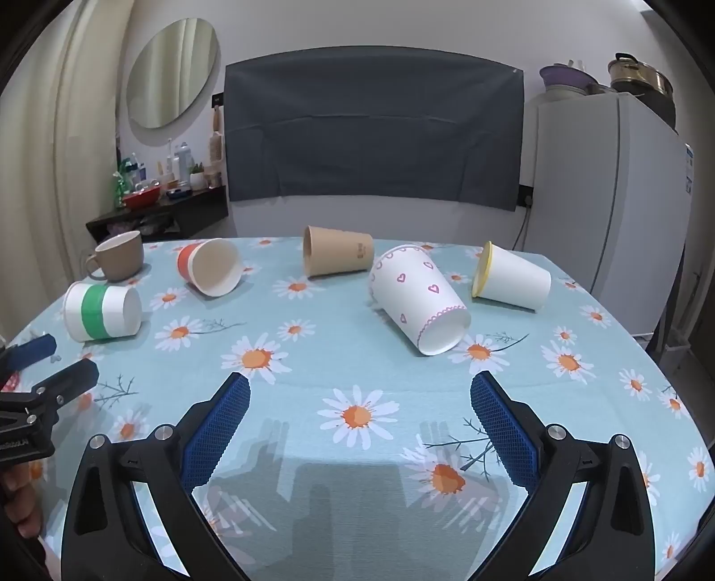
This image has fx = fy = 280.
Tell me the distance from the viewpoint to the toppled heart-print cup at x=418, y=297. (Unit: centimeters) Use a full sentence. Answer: Measured from the camera, the toppled heart-print cup at x=418, y=297 is 22.2 centimeters away.
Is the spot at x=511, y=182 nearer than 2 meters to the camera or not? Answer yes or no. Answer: yes
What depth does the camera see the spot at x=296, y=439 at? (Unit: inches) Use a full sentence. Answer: Along the camera's viewing axis, the spot at x=296, y=439 is 6.3 inches out.
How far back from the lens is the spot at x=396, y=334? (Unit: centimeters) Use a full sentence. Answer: Seen from the camera, the spot at x=396, y=334 lies at a depth of 26.1 centimeters.
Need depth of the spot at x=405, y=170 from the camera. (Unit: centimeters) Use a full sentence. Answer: Along the camera's viewing axis, the spot at x=405, y=170 is 89.8 centimeters out.
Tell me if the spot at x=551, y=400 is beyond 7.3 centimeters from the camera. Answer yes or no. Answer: yes
